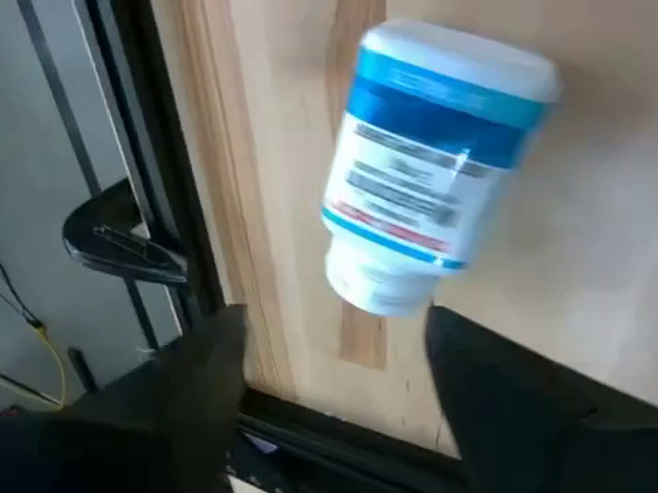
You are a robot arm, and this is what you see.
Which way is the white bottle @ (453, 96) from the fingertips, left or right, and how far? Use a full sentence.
Relative to the jaws, the side-to-side position of the white bottle is 1.1 in right.
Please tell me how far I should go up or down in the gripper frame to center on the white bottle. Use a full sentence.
From the hand camera's perspective, the white bottle is offset from the gripper centerline by 2.1 in up.
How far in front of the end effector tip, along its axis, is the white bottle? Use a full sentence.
In the gripper's forward direction, the gap from the tips to the white bottle measures 0.8 in.
